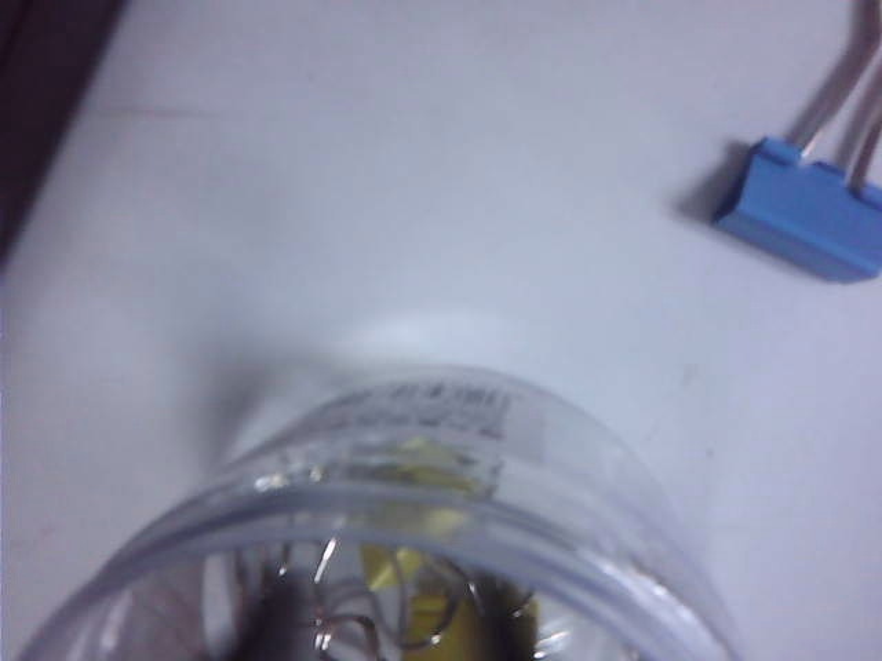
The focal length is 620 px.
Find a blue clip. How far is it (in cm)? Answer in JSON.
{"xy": [797, 210], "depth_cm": 10.2}
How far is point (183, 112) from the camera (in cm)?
12.3
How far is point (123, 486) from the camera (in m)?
0.137
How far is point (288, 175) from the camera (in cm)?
12.2
